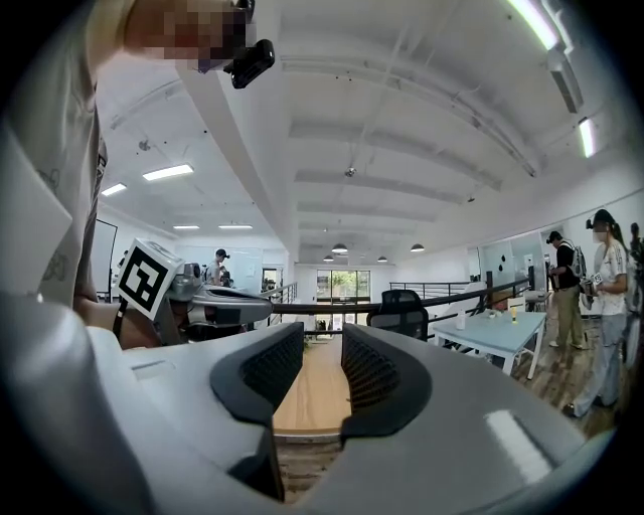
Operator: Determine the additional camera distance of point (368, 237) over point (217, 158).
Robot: 4.55 m
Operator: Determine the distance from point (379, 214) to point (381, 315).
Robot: 4.84 m
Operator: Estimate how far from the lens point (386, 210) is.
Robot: 5.20 m
